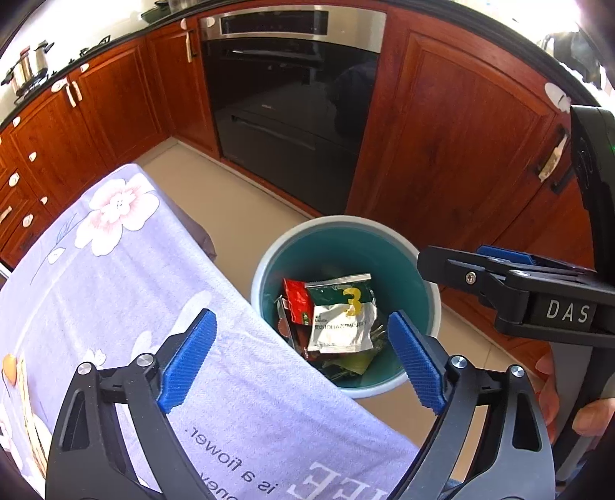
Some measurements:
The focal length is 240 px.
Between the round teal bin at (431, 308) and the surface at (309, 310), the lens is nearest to the round teal bin at (431, 308).
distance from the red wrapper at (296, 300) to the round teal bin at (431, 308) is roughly 7 in
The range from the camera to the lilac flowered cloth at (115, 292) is 8 in.
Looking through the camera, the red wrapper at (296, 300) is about 13 in away.
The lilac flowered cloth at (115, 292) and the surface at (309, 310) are 10 in apart.
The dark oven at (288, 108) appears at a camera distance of 21 in.
